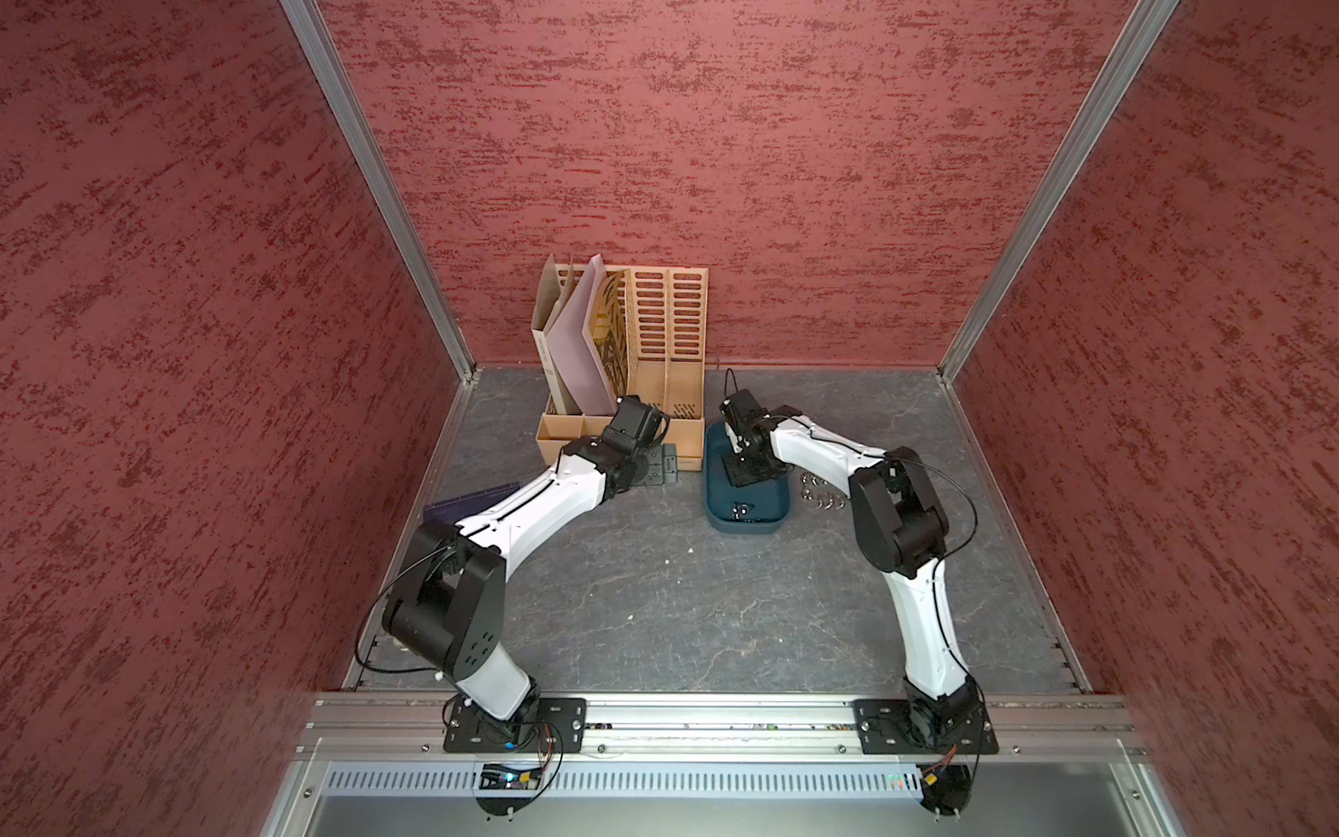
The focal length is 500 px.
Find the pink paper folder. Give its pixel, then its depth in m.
(586, 378), 1.024 m
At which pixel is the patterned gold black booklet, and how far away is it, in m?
(609, 330), 1.029 m
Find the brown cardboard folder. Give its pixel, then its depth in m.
(551, 290), 0.985 m
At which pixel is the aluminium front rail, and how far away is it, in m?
(617, 725), 0.773 m
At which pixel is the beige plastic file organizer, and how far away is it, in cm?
(648, 327), 117.4 cm
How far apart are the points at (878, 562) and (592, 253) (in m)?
0.769
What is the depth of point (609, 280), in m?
1.000
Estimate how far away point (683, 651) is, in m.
0.827
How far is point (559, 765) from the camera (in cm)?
69.9
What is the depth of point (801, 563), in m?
0.926
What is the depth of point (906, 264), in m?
1.050
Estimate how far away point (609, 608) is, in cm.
87.2
